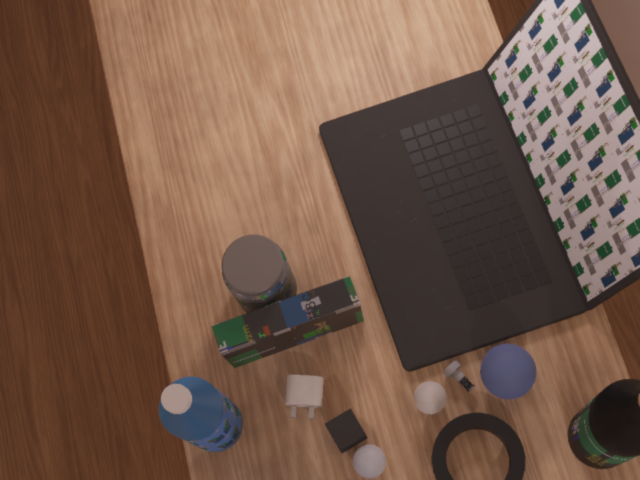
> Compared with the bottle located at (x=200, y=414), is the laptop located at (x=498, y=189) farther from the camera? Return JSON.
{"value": true}
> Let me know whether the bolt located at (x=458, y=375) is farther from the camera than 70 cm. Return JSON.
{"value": true}
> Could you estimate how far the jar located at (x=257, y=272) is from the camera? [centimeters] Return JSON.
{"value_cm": 113.2}
